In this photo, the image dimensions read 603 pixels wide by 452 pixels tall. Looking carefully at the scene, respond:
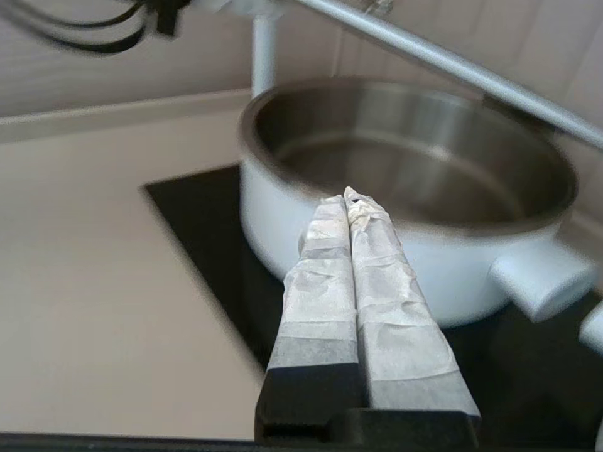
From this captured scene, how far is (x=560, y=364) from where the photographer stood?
1.066 ft

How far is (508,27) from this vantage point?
1.715 ft

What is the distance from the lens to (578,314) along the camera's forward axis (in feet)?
1.217

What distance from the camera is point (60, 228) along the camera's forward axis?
0.417 metres

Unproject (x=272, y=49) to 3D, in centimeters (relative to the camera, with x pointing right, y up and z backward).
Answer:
(-4.2, 26.5, -60.7)

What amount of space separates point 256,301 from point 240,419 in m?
0.106

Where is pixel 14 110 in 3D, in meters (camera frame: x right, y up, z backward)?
(-0.406, 0.163, -0.582)

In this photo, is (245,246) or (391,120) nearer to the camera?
(245,246)

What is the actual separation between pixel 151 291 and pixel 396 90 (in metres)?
0.382

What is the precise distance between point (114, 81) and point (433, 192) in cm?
50.1

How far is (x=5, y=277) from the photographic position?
14.16 inches

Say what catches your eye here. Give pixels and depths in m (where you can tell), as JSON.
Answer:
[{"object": "pot", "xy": [460, 272], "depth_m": 0.294}, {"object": "lid", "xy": [457, 66]}]

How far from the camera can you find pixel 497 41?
539 mm

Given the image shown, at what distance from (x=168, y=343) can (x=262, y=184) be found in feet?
0.482

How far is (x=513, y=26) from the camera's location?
51.8 cm

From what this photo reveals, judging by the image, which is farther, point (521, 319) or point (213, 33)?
point (213, 33)

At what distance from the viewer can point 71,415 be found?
0.267 m
